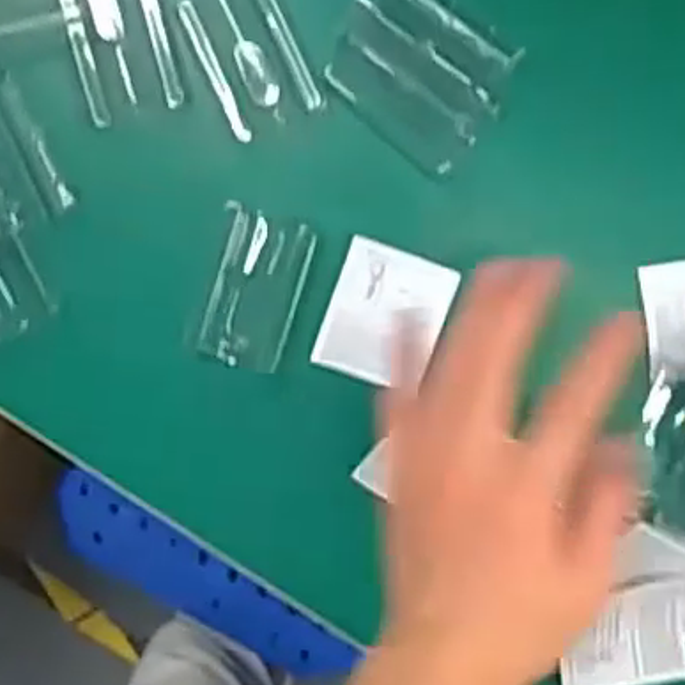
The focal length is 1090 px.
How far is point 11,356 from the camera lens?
508 mm

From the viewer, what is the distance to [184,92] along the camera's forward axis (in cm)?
48.9

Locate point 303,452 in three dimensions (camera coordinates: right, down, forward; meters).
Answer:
(-0.021, 0.057, 0.575)

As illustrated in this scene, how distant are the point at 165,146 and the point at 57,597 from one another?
2.944 ft

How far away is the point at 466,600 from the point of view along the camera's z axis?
15.77 inches

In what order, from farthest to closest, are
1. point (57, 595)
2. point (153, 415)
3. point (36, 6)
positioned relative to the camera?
1. point (57, 595)
2. point (153, 415)
3. point (36, 6)

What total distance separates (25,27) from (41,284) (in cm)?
11.6

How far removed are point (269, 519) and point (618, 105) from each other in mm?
277

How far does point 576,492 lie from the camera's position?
40.1cm

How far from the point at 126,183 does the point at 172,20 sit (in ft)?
0.252

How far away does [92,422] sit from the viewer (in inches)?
21.27

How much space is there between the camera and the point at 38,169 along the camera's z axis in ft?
1.589

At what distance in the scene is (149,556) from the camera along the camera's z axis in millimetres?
832

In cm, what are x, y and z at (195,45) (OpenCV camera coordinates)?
(-6.7, -13.5, 48.5)

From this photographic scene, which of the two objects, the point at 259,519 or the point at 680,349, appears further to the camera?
the point at 259,519

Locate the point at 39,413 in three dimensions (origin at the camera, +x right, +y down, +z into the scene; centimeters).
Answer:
(-14.8, 3.4, 52.9)

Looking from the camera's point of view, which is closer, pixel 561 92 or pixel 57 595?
pixel 561 92

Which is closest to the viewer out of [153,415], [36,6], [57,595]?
[36,6]

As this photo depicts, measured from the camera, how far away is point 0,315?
496 mm

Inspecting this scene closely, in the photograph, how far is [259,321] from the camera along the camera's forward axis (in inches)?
19.54

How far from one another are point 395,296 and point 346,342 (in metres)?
0.031

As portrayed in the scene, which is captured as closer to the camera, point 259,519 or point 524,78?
point 524,78

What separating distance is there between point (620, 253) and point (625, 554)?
0.149m
